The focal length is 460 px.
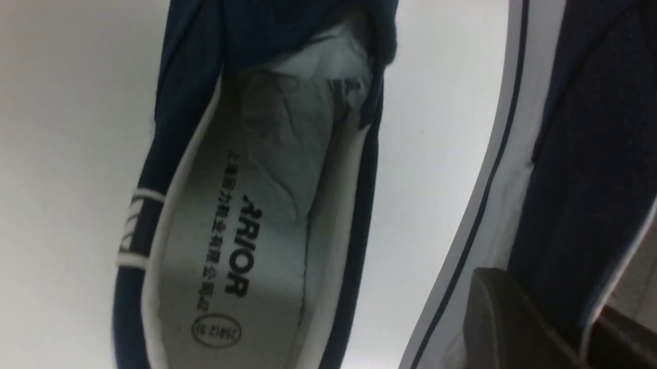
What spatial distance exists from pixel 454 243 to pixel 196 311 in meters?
0.13

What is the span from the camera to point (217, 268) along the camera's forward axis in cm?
16.9

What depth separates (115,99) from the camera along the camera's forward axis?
0.20m

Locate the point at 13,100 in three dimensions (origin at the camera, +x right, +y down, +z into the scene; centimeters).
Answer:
(-12.3, -3.3, 18.3)

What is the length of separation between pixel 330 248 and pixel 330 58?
0.06 m

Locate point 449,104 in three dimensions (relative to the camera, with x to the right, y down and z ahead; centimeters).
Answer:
(6.7, -4.4, 25.9)

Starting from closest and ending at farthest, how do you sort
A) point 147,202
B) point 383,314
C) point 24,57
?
point 147,202, point 24,57, point 383,314

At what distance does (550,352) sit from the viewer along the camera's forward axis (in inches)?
3.32

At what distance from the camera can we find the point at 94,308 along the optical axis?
7.08 inches

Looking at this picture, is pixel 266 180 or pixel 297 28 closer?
pixel 297 28

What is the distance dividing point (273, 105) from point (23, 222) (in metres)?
0.10

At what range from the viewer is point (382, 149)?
23.6 centimetres

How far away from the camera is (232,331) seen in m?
0.17

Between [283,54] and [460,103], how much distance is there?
0.15m

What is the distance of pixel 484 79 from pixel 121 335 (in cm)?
23.3

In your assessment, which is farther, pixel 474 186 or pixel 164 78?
pixel 474 186

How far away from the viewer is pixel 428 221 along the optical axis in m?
0.24

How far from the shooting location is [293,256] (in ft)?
0.59

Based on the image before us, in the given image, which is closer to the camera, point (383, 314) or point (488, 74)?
point (383, 314)

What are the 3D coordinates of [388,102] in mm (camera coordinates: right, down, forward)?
(31, -43, 243)

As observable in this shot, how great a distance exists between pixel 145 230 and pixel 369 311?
12.8 cm

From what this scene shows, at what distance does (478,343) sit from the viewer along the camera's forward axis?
105 millimetres

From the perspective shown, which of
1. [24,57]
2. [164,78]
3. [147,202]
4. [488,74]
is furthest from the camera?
[488,74]
